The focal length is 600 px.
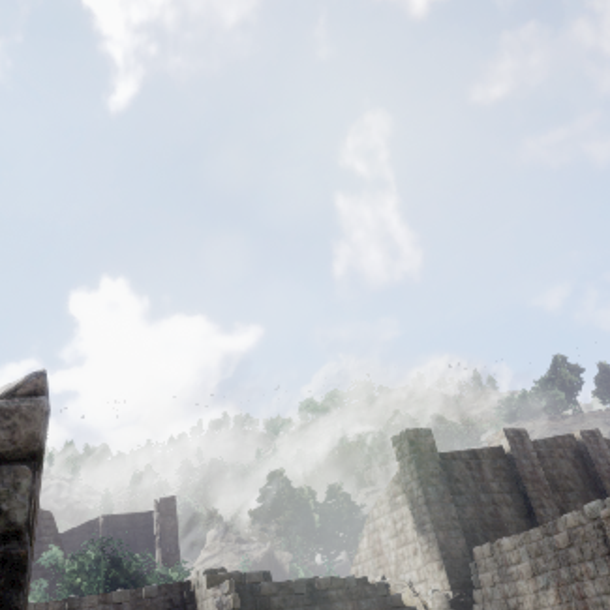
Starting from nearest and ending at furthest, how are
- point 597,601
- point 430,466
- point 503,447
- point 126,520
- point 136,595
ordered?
point 597,601, point 136,595, point 430,466, point 503,447, point 126,520

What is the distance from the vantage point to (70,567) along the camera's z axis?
106 ft

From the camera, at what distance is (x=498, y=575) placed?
21760mm

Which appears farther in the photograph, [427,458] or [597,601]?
[427,458]

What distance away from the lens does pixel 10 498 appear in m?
3.05

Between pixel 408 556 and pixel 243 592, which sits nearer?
pixel 243 592

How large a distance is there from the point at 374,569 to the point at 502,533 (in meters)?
6.55

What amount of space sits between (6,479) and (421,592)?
26.6m

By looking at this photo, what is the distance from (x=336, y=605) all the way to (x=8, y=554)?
2226 centimetres

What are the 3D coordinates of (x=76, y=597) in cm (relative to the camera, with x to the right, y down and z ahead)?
(-754, 942, 2014)

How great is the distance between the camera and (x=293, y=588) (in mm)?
22702

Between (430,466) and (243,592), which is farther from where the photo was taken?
(430,466)

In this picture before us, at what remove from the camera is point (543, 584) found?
65.0 feet

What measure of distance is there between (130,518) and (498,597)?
35.8 meters

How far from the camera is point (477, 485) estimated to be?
27.5 metres

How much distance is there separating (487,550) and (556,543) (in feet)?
11.2

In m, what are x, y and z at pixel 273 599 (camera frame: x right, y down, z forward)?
(-1.29, 10.16, 22.30)

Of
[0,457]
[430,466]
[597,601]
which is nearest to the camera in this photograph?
[0,457]

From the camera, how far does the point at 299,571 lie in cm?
7039

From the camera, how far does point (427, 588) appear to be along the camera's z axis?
26.3 meters

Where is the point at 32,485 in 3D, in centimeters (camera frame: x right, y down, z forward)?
(-143, 94, 315)

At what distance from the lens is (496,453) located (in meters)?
28.7

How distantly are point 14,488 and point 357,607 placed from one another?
22.6 m
